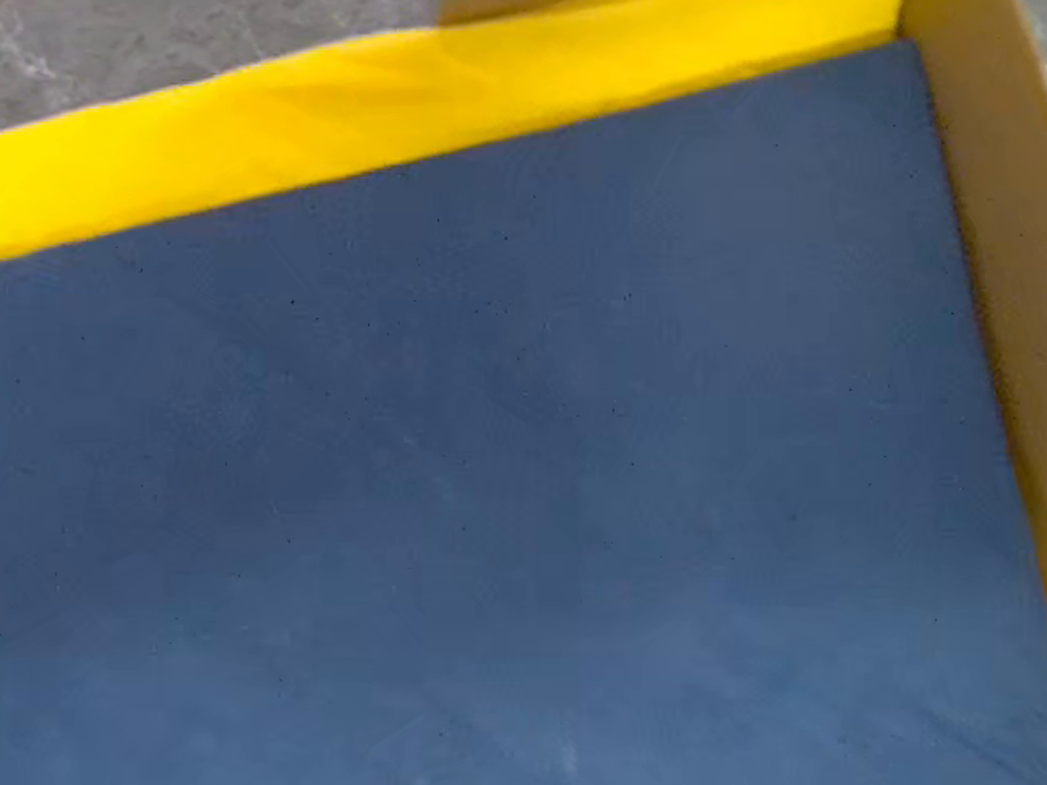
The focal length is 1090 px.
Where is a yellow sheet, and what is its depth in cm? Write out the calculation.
Location: (344, 111)
Edge pixels: (98, 108), (129, 227)
Span in pixels = sqrt((129 - 98)^2 + (227 - 108)^2) = 123 px
True span ≈ 1.5 cm
Distance from the camera = focal length * true span / span in pixels = 1090 * 1.5 / 123 = 13.3 cm
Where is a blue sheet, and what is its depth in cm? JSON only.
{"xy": [365, 597], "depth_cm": 13.6}
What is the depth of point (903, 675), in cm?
14.0
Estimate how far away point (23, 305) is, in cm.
13.6
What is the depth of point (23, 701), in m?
0.132
